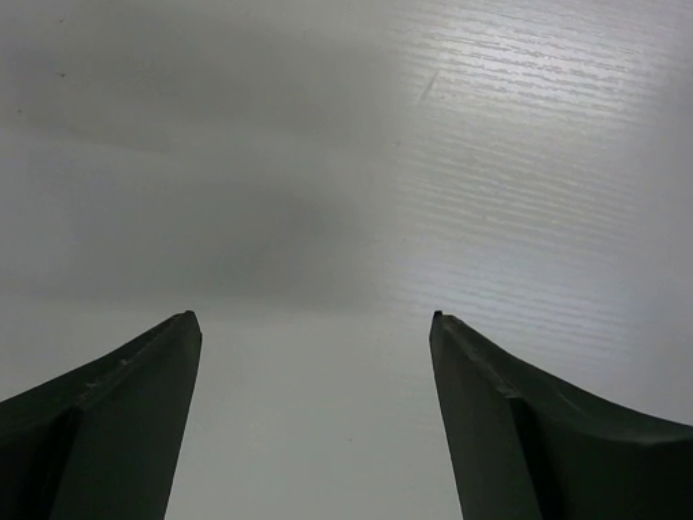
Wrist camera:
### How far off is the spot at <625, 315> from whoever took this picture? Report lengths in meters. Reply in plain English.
The distance between the lens and the spot at <625, 315> is 0.224 m.

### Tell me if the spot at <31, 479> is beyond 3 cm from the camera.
yes

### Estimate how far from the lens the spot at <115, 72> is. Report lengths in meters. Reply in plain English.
The range from the camera to the spot at <115, 72> is 0.180 m.

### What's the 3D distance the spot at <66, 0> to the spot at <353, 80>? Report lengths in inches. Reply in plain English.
Between the spot at <66, 0> and the spot at <353, 80>, the distance is 3.8 in.

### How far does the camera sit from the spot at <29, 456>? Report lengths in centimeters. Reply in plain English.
The camera sees the spot at <29, 456> at a depth of 6.6 cm.

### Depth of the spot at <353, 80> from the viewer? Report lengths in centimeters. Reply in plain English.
The distance between the lens and the spot at <353, 80> is 18.2 cm.

